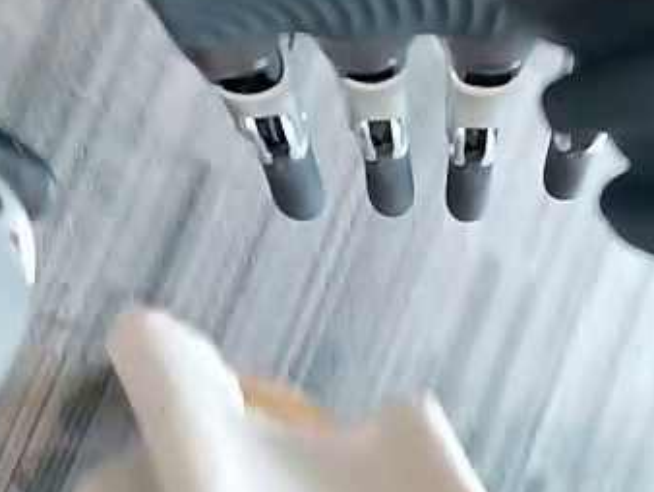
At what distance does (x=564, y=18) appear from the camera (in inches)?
2.46

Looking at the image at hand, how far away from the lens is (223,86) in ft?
0.453

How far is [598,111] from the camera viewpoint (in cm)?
6.1

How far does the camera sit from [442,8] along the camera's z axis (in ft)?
0.293

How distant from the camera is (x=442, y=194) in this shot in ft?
1.859

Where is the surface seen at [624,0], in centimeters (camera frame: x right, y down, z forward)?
(2.9, -2.4, 5.4)

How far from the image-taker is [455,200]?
0.643 feet

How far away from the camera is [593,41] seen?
6.0 centimetres

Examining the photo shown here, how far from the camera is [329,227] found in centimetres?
53.4

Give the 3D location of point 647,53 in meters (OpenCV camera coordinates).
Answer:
(0.031, -0.019, 0.053)

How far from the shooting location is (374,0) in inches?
3.52
